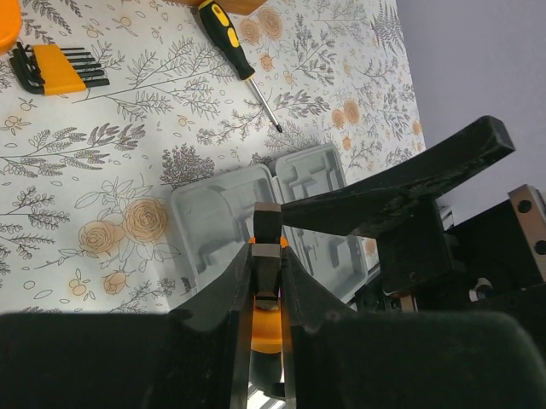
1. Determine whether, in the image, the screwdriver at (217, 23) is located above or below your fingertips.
Above.
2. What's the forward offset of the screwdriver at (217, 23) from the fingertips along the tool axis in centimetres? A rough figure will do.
27 cm.
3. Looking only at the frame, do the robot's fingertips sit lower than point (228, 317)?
No.
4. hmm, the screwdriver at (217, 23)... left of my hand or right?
Left.
